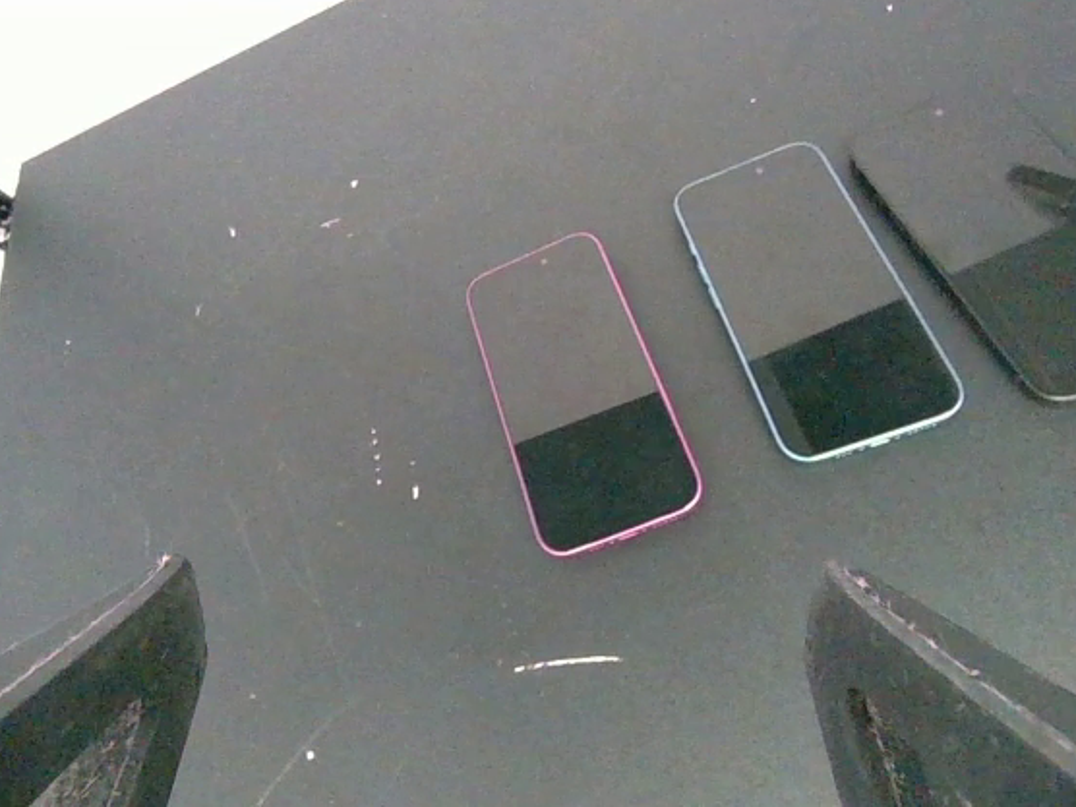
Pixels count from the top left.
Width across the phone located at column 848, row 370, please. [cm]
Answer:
7 centimetres
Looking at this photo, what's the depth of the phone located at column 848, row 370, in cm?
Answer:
30 centimetres
